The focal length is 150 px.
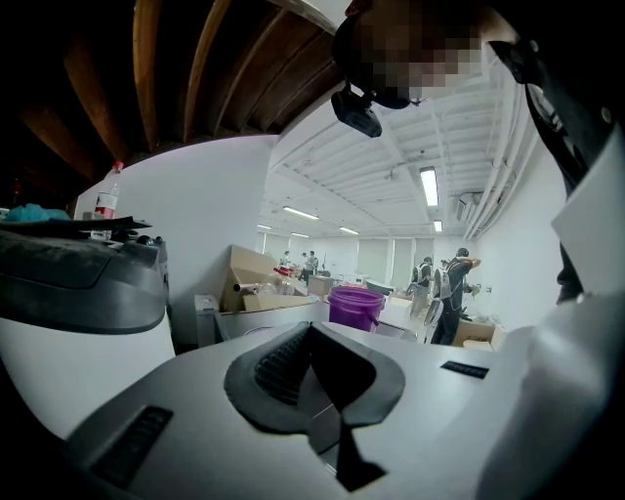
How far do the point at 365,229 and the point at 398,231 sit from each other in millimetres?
1148

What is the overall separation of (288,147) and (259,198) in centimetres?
72.0

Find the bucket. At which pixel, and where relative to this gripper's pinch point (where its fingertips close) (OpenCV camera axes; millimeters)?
(354, 305), offset (103, 80, 232)

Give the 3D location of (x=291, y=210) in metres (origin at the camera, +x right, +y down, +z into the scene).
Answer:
(-0.490, -1.089, 3.870)

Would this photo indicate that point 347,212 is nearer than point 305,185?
No

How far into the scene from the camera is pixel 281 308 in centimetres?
70.0

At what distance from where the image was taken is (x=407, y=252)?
4.650 m

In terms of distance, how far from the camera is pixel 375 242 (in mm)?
5235

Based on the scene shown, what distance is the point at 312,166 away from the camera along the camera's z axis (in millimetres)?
2281

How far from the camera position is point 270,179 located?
2.675m

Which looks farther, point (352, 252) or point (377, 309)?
point (352, 252)

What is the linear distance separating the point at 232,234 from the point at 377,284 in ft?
17.314

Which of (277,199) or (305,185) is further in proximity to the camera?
(277,199)

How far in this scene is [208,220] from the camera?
1.155 m

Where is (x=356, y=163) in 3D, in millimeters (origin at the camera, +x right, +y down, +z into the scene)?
(735, -1362, 2046)

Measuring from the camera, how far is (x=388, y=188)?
260.0 centimetres

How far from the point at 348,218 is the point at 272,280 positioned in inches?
152.72

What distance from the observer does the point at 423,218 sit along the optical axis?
347.2 cm
